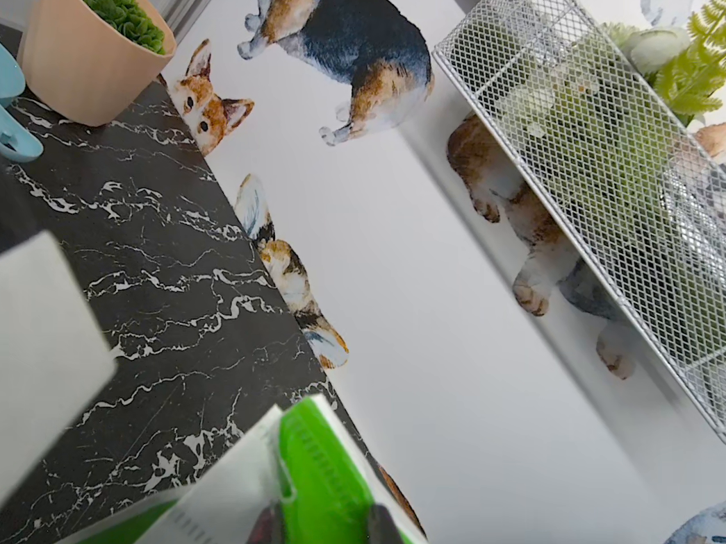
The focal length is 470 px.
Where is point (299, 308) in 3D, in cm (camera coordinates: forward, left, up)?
(64.3, 9.1, -4.7)

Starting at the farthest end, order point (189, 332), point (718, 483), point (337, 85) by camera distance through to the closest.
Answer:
1. point (337, 85)
2. point (718, 483)
3. point (189, 332)

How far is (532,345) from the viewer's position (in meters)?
0.534

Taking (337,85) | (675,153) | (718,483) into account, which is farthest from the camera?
(337,85)

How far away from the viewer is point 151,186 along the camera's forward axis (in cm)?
52.2

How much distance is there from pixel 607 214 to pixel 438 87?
255mm

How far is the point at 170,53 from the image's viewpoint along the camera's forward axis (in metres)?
0.492

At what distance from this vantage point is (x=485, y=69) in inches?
16.53

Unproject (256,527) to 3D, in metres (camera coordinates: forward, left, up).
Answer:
(0.087, 0.021, -0.045)

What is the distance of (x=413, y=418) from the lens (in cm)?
58.8

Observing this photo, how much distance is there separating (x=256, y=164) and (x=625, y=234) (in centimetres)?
47.1

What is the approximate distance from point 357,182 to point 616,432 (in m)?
0.390

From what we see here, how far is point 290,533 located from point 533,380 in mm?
491

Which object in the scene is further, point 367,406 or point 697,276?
point 367,406

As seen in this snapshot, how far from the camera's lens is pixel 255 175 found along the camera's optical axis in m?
0.663

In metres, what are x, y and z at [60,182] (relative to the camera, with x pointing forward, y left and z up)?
(0.416, 0.286, 0.078)

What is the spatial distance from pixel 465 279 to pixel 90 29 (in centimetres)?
45.6

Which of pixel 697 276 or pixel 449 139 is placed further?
pixel 449 139

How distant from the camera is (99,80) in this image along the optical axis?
44.7 cm

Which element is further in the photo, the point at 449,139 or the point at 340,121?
the point at 340,121

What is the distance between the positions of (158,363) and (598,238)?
1.266ft

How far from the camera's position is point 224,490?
9.4cm

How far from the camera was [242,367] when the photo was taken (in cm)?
47.8
